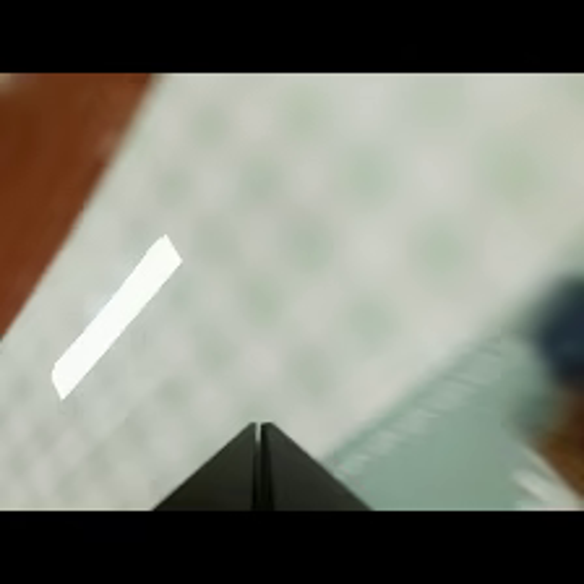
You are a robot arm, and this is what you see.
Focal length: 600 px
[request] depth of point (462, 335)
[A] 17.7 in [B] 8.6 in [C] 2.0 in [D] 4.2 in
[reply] A
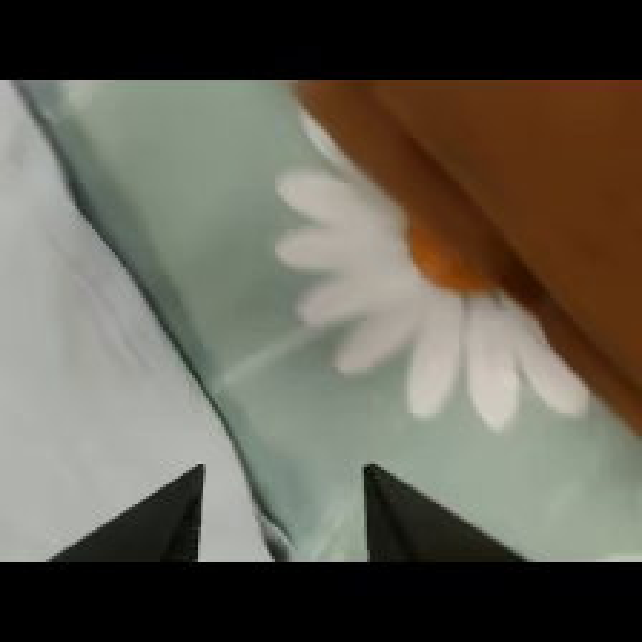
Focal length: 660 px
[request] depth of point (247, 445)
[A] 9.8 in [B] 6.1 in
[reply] A
